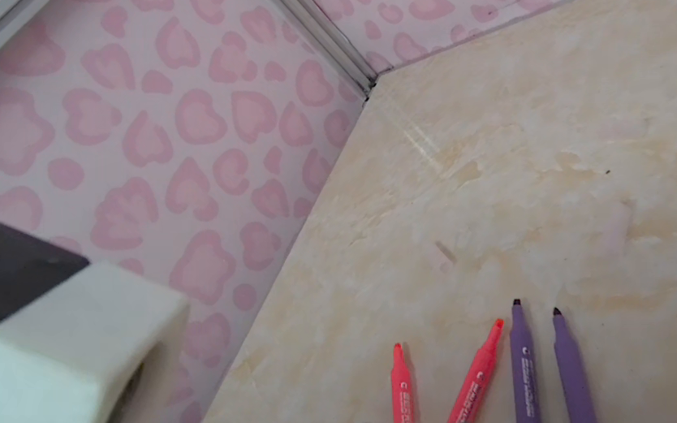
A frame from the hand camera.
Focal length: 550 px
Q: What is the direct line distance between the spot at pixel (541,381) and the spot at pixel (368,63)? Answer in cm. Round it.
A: Straight line: 63 centimetres.
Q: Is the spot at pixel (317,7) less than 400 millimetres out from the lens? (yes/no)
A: no
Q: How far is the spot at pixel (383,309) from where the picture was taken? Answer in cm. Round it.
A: Close to 52 centimetres.
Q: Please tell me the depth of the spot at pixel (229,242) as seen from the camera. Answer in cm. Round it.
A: It's roughly 77 centimetres from the lens.
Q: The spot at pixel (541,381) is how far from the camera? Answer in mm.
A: That's 359 millimetres.
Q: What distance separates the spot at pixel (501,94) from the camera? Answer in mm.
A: The spot at pixel (501,94) sits about 573 millimetres away.
